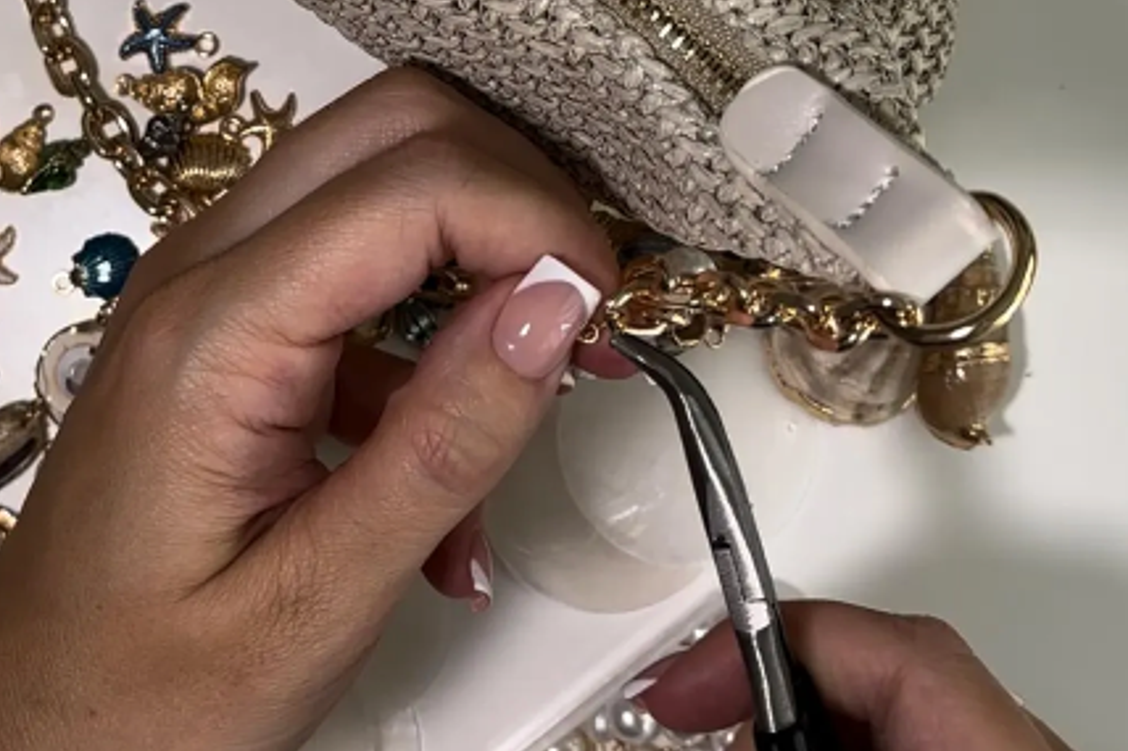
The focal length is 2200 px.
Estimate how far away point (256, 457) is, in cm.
30.5
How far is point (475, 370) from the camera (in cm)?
28.9
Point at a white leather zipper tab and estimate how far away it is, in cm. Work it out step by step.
Position in the image: (855, 183)
Edge pixels: (739, 93), (965, 267)
Span in pixels = sqrt((965 - 739)^2 + (267 - 93)^2) = 285 px
Real span: about 3.7 cm
Distance from the camera = focal length * real span / span in pixels = 2200 * 3.7 / 285 = 28.6 cm
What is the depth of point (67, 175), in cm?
39.0
